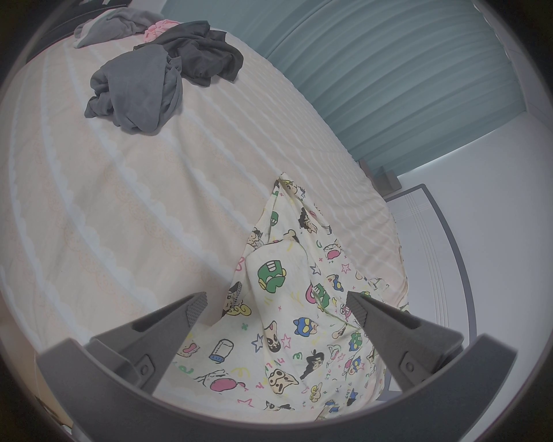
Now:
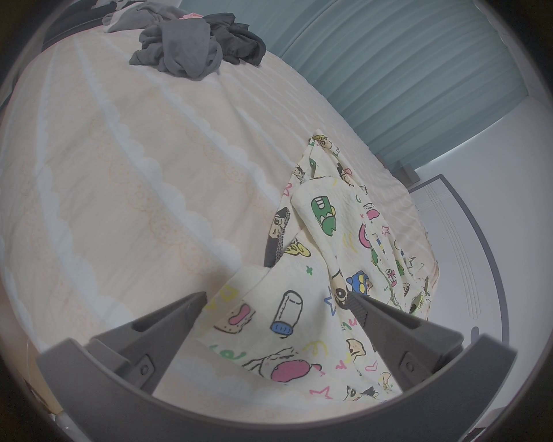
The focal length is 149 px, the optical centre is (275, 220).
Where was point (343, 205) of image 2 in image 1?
[295, 268]
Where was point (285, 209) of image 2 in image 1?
[237, 283]
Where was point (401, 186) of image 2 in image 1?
[379, 199]
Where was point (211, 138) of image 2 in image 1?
[168, 228]
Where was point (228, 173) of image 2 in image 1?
[186, 265]
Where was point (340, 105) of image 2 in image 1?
[326, 109]
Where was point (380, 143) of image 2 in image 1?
[364, 149]
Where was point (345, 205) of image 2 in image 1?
[297, 269]
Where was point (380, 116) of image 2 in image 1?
[366, 122]
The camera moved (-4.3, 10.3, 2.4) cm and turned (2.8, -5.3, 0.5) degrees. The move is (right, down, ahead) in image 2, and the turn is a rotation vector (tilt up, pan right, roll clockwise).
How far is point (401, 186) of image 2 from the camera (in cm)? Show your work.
In image 1: (379, 199)
Lens distortion: too large to triangulate
Depth by eye: about 67.6 cm
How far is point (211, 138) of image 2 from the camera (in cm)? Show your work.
In image 1: (168, 228)
Lens distortion: too large to triangulate
Depth by eye: about 13.5 cm
